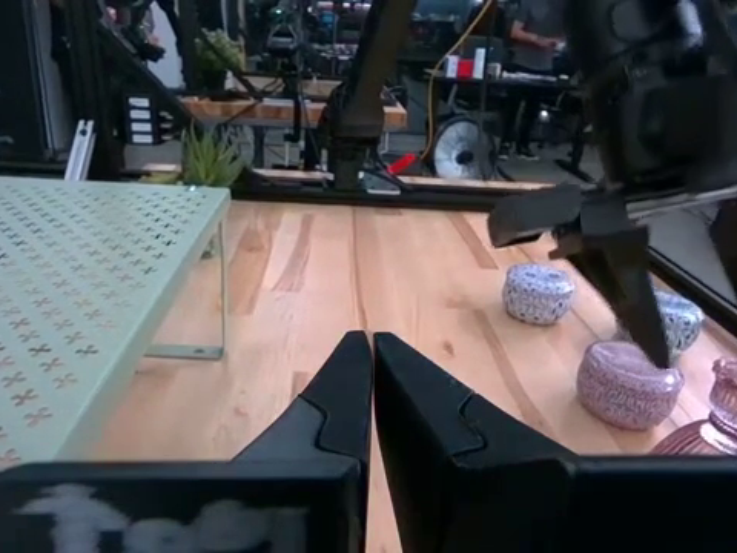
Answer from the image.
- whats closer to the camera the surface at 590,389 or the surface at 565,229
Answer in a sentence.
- The surface at 565,229 sits closer.
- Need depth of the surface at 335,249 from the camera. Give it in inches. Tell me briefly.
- Roughly 23.5 in from the viewpoint.
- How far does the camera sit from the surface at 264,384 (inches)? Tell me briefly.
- Approximately 14.4 in.
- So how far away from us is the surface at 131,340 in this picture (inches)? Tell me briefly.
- About 6.7 in from the camera.
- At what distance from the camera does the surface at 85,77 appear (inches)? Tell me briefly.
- Approximately 25.6 in.
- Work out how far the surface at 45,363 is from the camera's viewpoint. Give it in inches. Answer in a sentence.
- The depth is 6.1 in.
